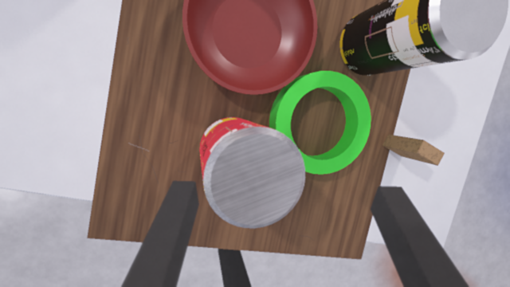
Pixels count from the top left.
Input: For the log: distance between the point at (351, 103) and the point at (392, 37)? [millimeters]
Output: 81
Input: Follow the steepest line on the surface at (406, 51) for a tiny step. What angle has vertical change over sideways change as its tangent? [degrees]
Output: 90
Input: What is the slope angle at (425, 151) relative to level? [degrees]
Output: 1
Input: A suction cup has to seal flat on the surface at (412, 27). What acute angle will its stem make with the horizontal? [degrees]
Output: 0
